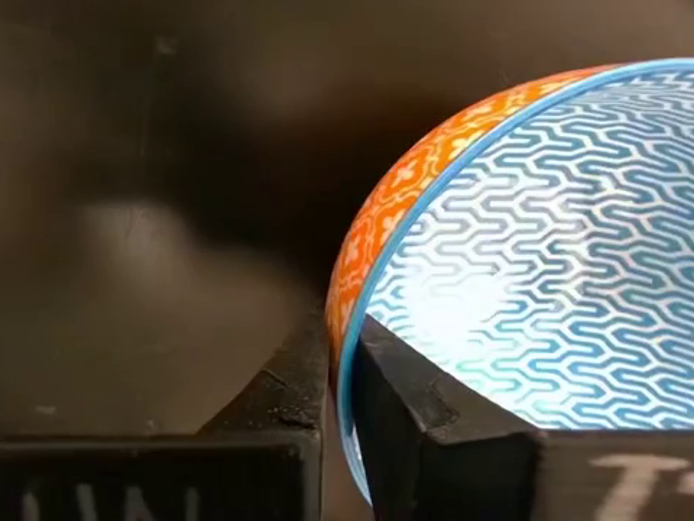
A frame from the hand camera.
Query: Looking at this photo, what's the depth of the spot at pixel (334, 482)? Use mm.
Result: 177
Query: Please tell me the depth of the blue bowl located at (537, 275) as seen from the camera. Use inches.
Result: 5.4
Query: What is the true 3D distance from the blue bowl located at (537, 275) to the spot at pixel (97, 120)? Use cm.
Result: 12.5
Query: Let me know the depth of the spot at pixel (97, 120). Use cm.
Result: 11.2
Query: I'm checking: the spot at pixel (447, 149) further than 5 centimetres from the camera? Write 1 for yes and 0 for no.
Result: 1
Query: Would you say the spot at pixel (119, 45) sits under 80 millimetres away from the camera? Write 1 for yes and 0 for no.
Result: 0
